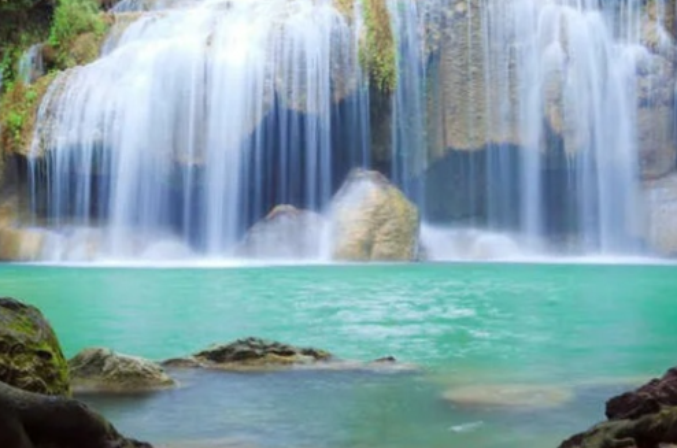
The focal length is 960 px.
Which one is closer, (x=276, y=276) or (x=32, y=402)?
(x=32, y=402)

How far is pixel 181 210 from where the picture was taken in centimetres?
2184

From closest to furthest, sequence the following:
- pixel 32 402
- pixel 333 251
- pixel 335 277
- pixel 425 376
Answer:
pixel 32 402, pixel 425 376, pixel 335 277, pixel 333 251

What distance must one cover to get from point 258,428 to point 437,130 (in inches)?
688

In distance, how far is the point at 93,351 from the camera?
7.48 metres

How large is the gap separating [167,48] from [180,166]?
292 cm

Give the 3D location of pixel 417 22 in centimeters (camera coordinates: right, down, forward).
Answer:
(188, -484, 2303)

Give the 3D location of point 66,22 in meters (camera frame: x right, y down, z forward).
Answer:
(-6.75, -4.99, 23.52)

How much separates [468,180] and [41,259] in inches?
396

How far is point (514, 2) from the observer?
918 inches

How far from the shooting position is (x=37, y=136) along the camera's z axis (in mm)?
21495

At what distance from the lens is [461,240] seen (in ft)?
74.5

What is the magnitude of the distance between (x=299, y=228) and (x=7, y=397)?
17485mm

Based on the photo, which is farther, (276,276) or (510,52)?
(510,52)

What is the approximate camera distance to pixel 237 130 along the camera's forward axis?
71.8 ft

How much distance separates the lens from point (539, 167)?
909 inches

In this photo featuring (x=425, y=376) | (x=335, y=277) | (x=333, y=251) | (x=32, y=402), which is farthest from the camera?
(x=333, y=251)

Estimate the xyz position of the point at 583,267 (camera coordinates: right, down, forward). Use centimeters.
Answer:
(493, 89, 1947)

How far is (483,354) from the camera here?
9278mm

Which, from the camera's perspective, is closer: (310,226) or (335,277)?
(335,277)

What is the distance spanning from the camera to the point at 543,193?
76.3ft

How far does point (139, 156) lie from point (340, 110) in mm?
4792

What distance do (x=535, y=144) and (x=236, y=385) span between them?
1674cm
